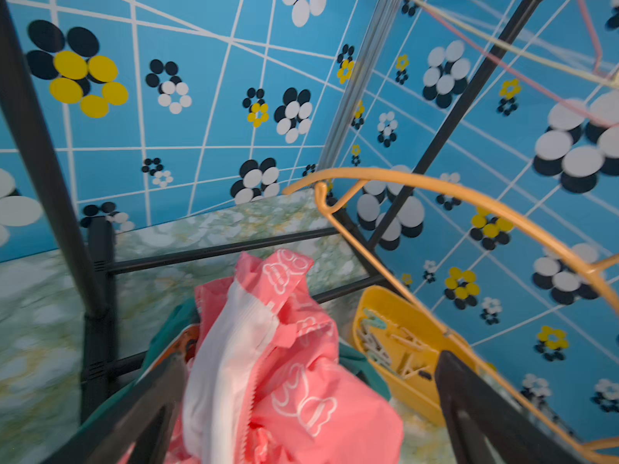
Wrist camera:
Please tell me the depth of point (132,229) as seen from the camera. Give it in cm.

55.6 centimetres

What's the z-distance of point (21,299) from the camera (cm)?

39.0 centimetres

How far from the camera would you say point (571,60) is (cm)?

41.4 centimetres

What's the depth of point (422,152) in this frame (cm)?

63.0 centimetres

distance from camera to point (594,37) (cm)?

39.0 centimetres

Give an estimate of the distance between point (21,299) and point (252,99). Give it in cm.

49.7 centimetres

